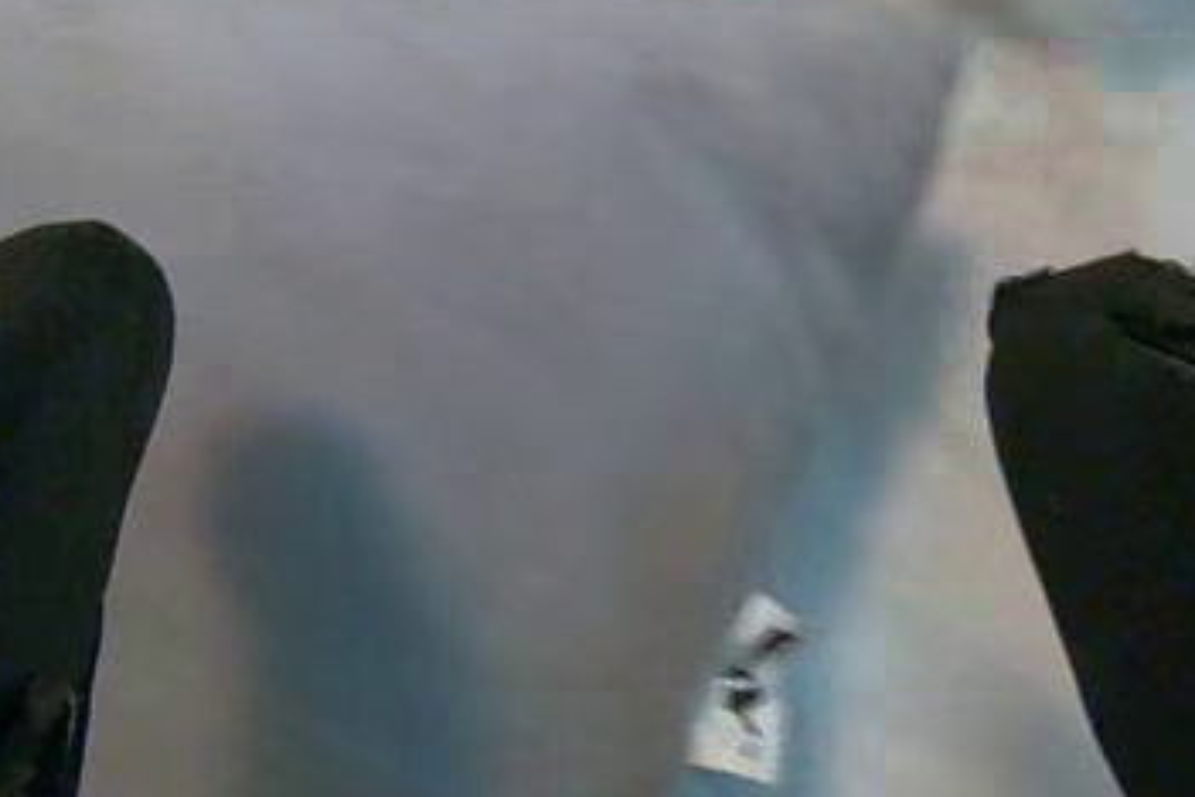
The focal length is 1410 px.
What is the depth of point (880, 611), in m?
0.265
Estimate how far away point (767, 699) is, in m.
0.194
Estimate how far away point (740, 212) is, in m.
0.189
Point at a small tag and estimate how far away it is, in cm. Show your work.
Location: (740, 730)
Opposite edges: (729, 776), (773, 601)
Span in the image = sqrt((773 - 729)^2 + (776 - 601)^2) = 180 px
Actual span: about 2.4 cm
Depth = focal length * actual span / span in the image = 1410 * 2.4 / 180 = 18.8 cm
